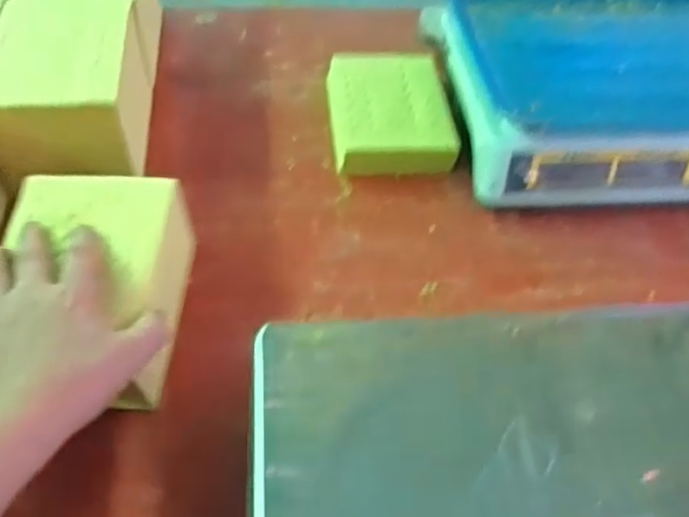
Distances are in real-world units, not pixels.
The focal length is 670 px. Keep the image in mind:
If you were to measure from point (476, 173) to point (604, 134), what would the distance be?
113mm

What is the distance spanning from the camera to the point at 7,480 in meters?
0.329

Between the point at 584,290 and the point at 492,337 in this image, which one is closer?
the point at 492,337

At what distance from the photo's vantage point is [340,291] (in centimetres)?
56.1

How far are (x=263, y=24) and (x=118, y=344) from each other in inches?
20.79

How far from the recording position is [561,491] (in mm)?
356

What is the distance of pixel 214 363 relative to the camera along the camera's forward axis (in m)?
0.503

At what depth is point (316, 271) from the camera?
57.2 cm

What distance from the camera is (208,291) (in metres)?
0.548

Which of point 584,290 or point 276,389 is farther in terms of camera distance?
point 584,290

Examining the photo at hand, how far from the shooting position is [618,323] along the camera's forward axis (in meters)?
0.423

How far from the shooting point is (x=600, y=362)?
0.405 m

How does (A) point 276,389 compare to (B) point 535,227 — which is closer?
(A) point 276,389

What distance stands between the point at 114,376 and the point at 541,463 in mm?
251

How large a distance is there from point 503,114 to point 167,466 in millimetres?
384

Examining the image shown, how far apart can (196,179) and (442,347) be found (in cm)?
32.8

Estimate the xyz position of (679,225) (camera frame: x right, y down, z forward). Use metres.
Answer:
(0.309, -0.030, 0.620)

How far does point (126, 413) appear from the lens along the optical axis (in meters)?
0.471

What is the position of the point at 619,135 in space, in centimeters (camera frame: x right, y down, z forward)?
(23.9, -10.7, 58.5)

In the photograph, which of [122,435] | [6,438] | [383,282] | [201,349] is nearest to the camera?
[6,438]

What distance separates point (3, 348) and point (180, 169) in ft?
0.927

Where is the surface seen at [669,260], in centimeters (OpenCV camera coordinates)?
(28.9, 0.2, 59.8)

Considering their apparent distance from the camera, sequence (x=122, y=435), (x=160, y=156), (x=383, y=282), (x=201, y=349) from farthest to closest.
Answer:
(x=160, y=156) > (x=383, y=282) > (x=201, y=349) > (x=122, y=435)
